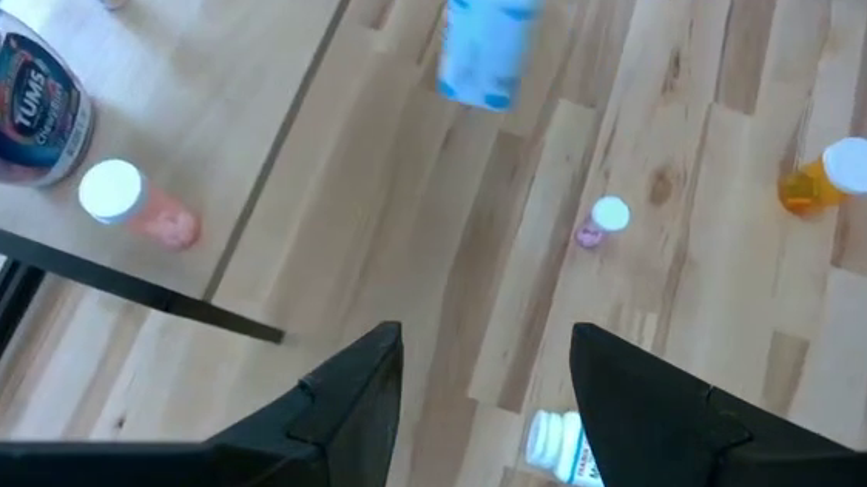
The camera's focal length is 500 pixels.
Prompt: Is the hand placed to the right of the blue-labelled bottle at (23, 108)? Yes or no?
Response: yes

Prompt: Are the fingers to the left of the small pink vial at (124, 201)? Yes or no?
Response: no

Prompt: The blue-labelled bottle is the goal: which vertical direction on screen gets the small pink vial there?
Response: up

